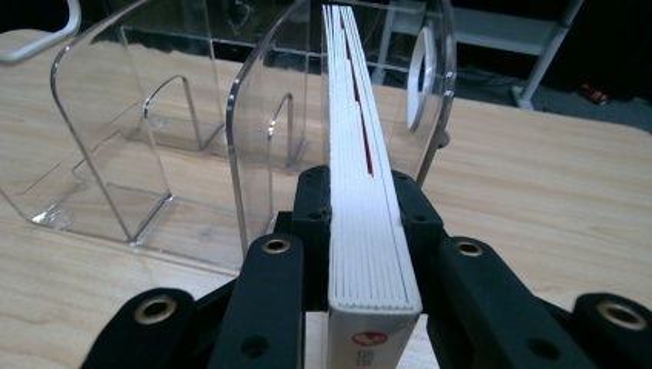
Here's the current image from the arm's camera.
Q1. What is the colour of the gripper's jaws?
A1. The gripper's jaws are black.

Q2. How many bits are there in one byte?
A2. Eight bits

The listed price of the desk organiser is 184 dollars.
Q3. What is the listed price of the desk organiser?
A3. 184 dollars

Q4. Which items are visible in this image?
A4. Gripper, white layered object, transparent rack, wooden tabletop

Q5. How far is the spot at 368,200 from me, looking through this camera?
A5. 0.087 m.

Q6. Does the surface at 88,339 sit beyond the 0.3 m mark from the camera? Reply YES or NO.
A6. NO.

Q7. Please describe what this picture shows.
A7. A gripper holds a slim white object with a layered edge above a wooden surface, with a transparent rack standing behind it.

